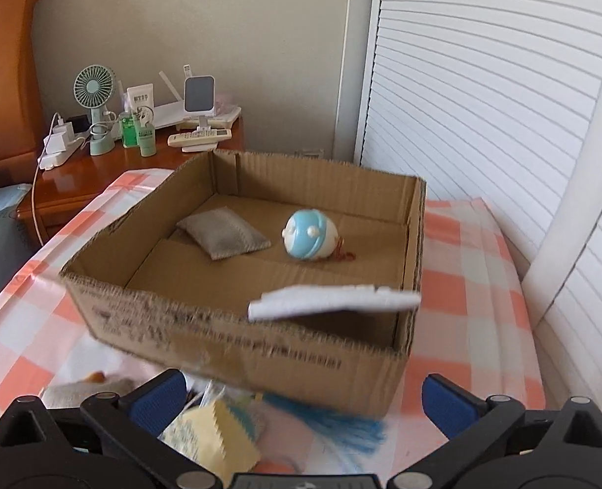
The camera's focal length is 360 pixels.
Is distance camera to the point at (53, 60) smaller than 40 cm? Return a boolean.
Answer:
false
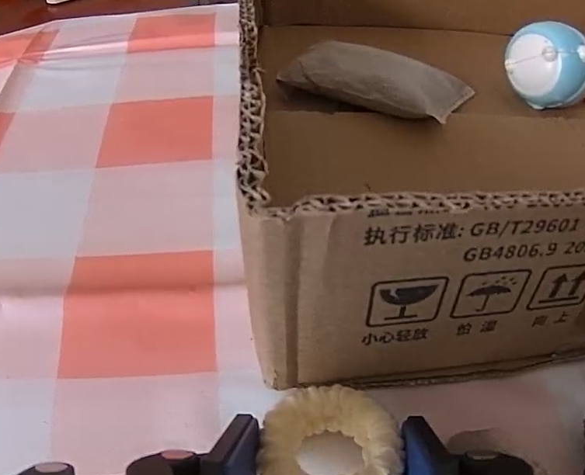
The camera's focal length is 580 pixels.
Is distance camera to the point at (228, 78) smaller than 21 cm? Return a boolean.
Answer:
false
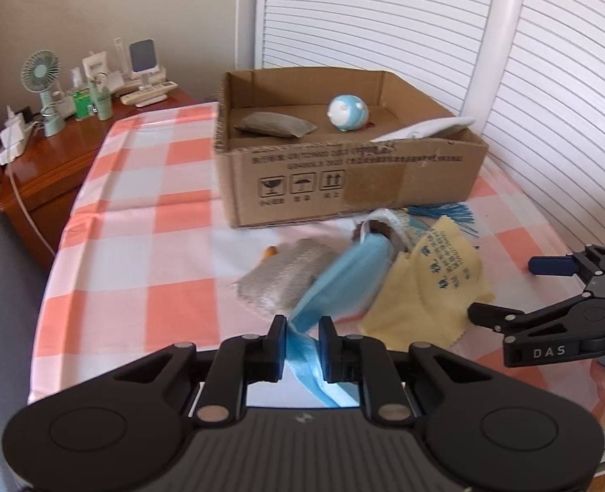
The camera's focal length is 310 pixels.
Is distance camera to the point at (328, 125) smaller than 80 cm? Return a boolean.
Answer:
true
